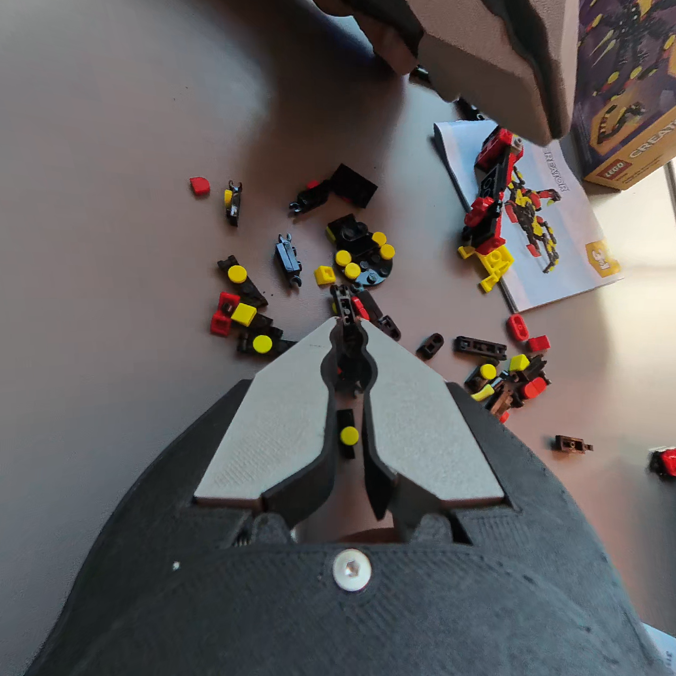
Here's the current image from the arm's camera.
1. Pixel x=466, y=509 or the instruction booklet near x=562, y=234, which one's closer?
pixel x=466, y=509
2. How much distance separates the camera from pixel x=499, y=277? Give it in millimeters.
186 mm
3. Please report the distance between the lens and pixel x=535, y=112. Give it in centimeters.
12.4 cm
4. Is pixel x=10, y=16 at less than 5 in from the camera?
no
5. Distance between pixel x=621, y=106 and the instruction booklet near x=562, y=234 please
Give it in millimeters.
93 mm
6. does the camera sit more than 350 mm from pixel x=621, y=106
no
